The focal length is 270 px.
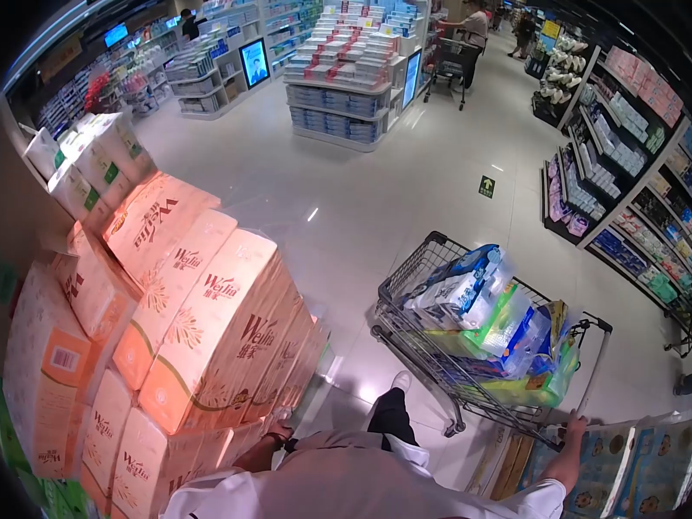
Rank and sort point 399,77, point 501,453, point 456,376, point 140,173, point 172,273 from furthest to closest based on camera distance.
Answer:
point 399,77, point 501,453, point 456,376, point 140,173, point 172,273

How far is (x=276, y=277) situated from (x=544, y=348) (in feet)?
2.224

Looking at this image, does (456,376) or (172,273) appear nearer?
(172,273)

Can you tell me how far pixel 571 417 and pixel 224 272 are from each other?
0.954 metres

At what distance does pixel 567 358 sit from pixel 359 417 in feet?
3.805

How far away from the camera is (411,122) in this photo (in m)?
2.488

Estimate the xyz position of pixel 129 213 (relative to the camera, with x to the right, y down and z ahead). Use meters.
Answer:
(-0.520, -0.115, 0.472)

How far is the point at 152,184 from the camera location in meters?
0.517

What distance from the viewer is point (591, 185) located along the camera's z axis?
1340 mm

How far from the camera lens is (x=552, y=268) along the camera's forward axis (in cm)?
168.6

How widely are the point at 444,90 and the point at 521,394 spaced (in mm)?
3684

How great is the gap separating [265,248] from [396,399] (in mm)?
1140

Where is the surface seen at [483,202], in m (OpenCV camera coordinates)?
(1.167, -0.501, 2.019)

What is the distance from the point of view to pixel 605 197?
127.2 centimetres

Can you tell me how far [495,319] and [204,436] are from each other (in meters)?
0.704

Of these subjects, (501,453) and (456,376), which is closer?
(456,376)

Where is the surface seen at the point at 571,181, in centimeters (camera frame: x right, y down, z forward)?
(185.1, -68.2, 154.9)

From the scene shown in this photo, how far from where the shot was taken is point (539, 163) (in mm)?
2227

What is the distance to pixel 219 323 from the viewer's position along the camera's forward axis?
0.331 m

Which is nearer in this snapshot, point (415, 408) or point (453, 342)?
point (453, 342)

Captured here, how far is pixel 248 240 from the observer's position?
0.393 m

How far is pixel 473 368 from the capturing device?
0.696 m

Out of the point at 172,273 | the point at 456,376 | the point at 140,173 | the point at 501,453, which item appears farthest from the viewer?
the point at 501,453
